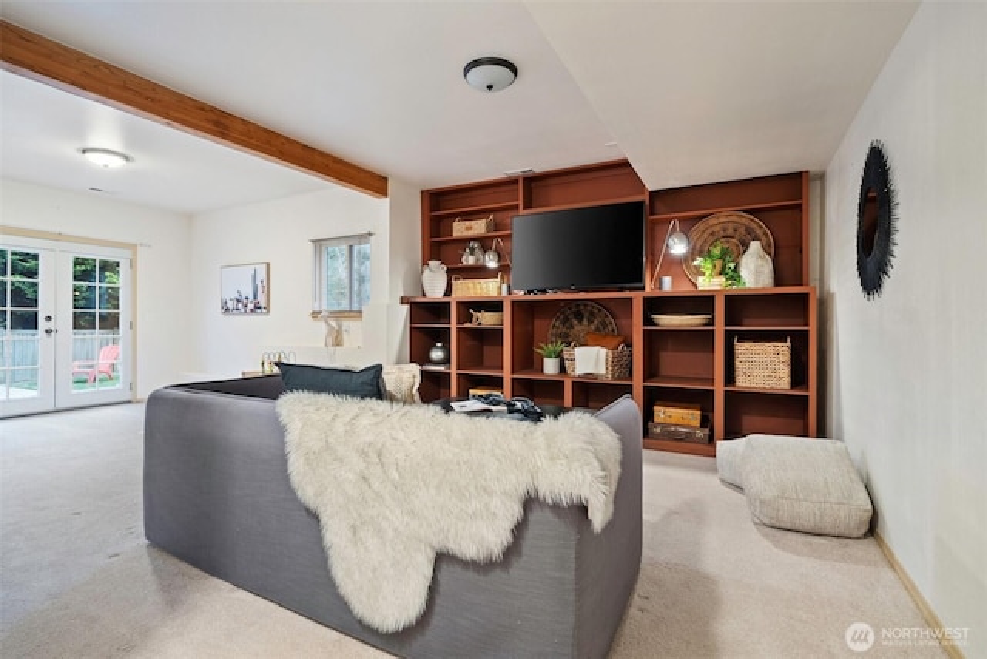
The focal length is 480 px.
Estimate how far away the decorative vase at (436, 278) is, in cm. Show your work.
Edges: (434, 260), (434, 298)
Actual span ≈ 38.1 cm
Apparent span = 298 − 260 = 38 px
Distance = focal length × actual span ÷ apparent span = 480 × 38.1 ÷ 38 = 481.3 cm
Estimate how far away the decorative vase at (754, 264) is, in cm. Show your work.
Edges: (756, 240), (756, 288)
Actual span ≈ 35.3 cm
Apparent span = 288 − 240 = 48 px
Distance = focal length × actual span ÷ apparent span = 480 × 35.3 ÷ 48 = 353.0 cm
